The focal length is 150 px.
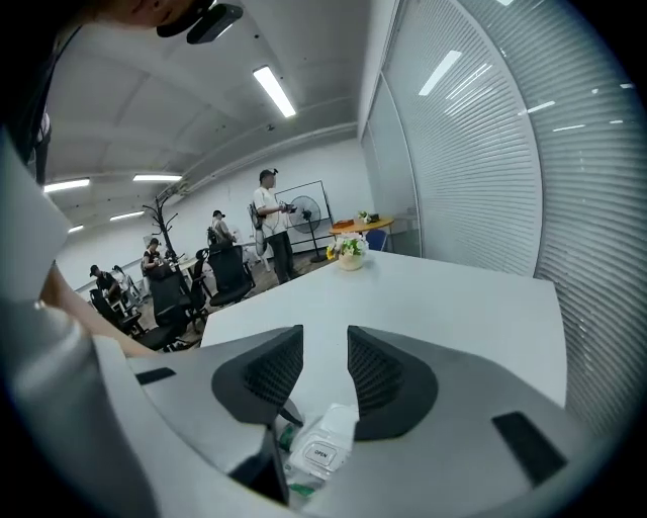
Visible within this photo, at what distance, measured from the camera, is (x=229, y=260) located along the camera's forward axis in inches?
79.72

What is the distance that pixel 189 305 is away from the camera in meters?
1.537

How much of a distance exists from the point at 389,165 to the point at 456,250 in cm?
149.5

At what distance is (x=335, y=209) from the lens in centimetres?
389.1

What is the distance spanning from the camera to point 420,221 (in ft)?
4.508

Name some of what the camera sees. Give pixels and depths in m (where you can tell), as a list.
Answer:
- flower pot (350,260): 0.734 m
- pack (320,450)

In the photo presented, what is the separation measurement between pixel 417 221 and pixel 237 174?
15.952 feet

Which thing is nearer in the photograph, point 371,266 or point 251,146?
point 371,266

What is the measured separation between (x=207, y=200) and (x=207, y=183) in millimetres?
583

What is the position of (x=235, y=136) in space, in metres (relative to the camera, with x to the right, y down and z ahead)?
(-2.496, -3.346, 3.267)

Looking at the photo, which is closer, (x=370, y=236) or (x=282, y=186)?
(x=370, y=236)

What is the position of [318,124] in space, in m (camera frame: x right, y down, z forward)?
(-0.139, -3.257, 3.129)

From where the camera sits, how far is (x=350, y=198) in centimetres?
374.8

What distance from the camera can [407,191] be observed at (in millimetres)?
1483

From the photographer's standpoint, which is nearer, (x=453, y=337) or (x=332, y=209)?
(x=453, y=337)

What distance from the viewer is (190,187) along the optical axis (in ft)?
12.626

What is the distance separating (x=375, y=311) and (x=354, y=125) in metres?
3.847

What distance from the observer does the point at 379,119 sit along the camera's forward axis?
1.540m
